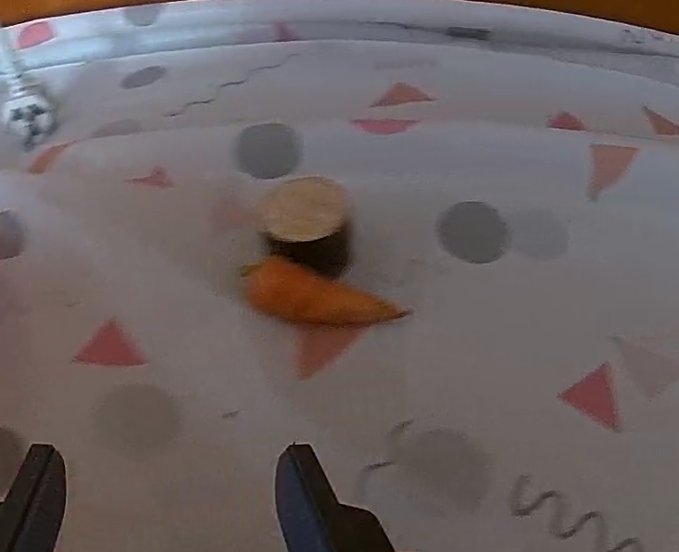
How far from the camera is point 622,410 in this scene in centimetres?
18.7

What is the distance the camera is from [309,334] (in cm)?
20.8

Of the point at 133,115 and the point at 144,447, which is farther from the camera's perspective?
the point at 133,115

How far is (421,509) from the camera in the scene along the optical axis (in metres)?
0.164

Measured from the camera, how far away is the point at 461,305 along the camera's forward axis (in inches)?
8.58

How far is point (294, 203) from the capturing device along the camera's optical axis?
22.0 centimetres

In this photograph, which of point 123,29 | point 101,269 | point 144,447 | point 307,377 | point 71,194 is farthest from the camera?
point 123,29

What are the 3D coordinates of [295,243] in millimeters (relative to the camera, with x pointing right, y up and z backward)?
(-16, 12, -210)

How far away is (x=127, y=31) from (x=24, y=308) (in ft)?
0.773

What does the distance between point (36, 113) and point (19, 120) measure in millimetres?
13

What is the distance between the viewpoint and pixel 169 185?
256 mm

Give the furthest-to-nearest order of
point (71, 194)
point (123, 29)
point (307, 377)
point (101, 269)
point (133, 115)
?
point (123, 29) → point (133, 115) → point (71, 194) → point (101, 269) → point (307, 377)

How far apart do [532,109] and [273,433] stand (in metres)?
0.231

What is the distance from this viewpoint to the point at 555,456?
0.176 metres

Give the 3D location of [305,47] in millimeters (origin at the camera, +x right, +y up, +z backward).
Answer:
(-15, 141, -337)

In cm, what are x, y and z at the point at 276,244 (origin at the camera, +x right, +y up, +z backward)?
(-2.4, 1.2, -21.3)

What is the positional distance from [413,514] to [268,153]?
171mm

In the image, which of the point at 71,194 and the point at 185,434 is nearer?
the point at 185,434

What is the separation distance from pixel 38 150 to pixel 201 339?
0.582 feet

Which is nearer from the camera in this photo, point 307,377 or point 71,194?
point 307,377

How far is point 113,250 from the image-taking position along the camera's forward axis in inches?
9.10

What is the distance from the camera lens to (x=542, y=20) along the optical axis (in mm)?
341

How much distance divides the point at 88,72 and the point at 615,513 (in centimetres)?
39.5
